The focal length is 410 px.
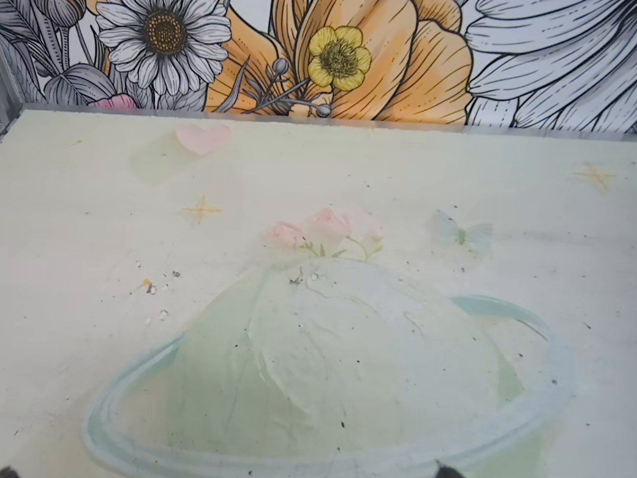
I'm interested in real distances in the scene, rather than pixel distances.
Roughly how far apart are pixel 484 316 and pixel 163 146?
291 mm

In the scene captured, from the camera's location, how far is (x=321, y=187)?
0.361 metres

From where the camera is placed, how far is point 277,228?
1.061 ft

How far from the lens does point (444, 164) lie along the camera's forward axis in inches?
15.75

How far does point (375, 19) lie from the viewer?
1.312 feet

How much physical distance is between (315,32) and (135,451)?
36.1cm

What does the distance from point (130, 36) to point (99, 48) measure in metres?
0.037

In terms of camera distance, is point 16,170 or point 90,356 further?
point 16,170

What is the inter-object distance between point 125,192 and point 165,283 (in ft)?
0.325

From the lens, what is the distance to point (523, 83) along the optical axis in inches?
17.78

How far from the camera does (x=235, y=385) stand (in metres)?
0.232

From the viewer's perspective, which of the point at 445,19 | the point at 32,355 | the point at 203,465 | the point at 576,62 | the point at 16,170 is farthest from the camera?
the point at 576,62

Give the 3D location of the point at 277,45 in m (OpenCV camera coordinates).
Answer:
(-0.044, -0.174, 0.408)

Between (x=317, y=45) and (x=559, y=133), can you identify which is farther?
(x=559, y=133)

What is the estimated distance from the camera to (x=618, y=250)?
0.353 metres

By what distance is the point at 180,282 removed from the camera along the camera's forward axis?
27.6 cm

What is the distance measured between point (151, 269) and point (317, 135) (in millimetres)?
208

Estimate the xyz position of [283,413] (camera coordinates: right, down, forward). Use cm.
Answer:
(-2.1, 9.1, 22.6)

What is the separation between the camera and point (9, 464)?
7.11 inches

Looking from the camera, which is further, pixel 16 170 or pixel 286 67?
pixel 286 67

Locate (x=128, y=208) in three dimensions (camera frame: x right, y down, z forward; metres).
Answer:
(-0.156, -0.023, 0.314)

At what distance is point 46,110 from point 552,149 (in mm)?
521

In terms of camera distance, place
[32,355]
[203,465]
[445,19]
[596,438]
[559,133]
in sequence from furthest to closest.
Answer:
[559,133] → [445,19] → [596,438] → [32,355] → [203,465]
